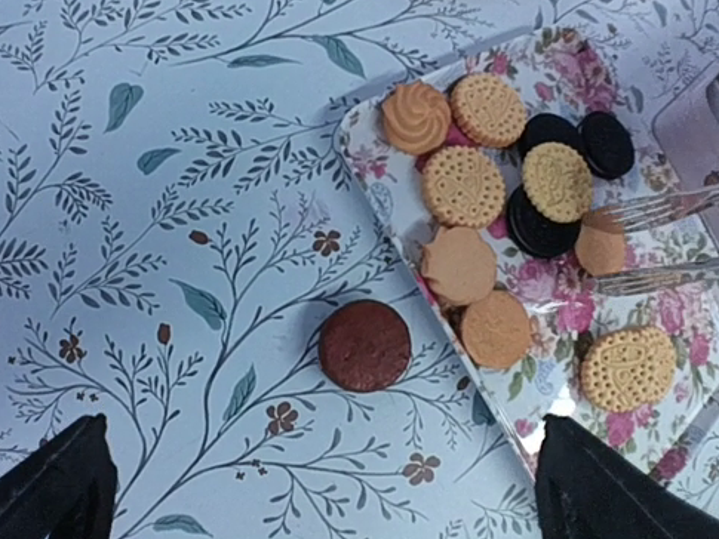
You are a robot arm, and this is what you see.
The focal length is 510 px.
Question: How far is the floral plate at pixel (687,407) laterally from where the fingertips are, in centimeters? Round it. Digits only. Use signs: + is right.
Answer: +24

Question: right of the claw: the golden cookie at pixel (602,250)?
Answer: yes

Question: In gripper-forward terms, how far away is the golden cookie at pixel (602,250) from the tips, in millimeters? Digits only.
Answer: 167

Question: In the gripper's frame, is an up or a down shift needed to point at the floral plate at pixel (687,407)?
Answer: down

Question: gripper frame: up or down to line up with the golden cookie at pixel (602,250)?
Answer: down

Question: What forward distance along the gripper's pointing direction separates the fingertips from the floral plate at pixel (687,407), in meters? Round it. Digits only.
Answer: 0.11

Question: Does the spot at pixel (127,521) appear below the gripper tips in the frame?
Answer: yes

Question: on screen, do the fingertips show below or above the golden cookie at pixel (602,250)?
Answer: below

